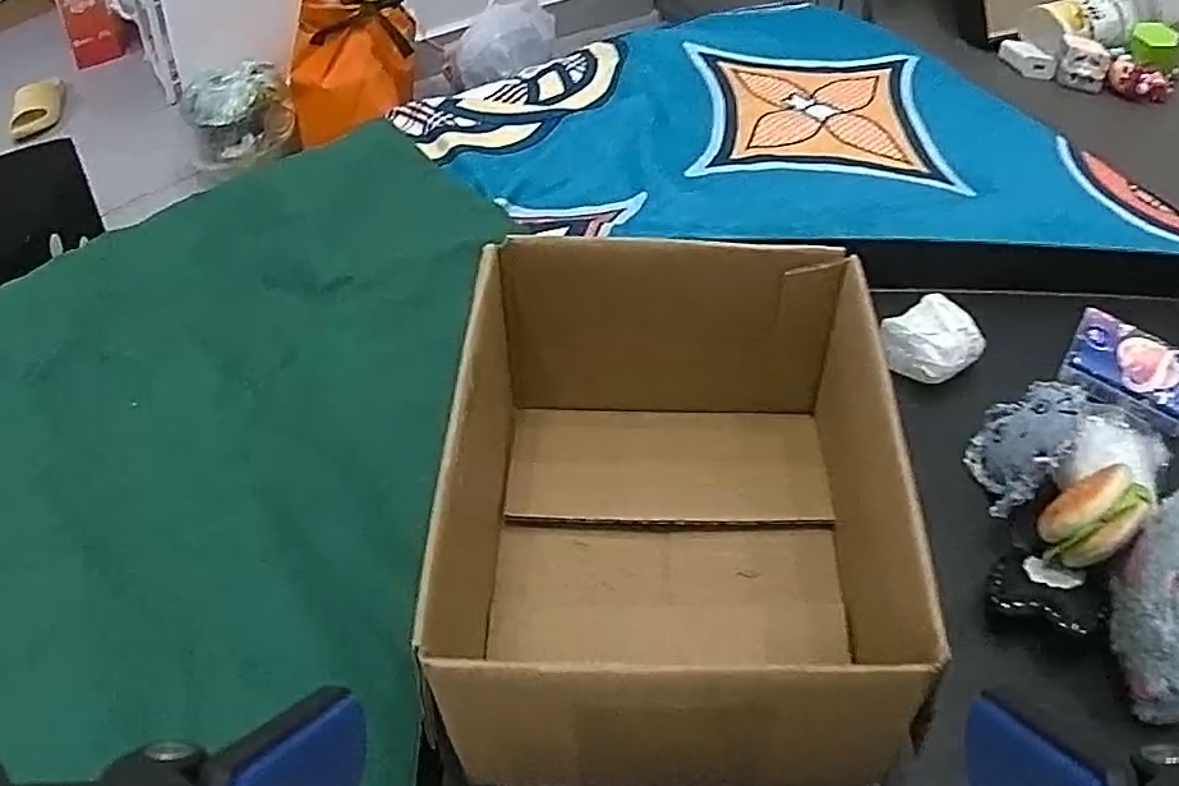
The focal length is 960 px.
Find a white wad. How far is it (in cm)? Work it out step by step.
Pixel: (931, 336)
Edges: (912, 307), (950, 380)
Apparent size = √((950 − 912)² + (380 − 307)²) = 82 px
Actual size ≈ 4.2 cm
Depth = focal length × actual size ÷ apparent size = 960 × 4.2 ÷ 82 = 49.2 cm
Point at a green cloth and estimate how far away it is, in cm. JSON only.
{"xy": [44, 449], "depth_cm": 44.0}
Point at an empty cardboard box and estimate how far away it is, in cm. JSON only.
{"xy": [682, 513], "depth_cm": 40.3}
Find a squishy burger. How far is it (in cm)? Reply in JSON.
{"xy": [1091, 506], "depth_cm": 35.4}
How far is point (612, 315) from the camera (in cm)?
40.1
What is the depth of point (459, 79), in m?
1.43
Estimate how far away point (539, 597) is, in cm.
37.9
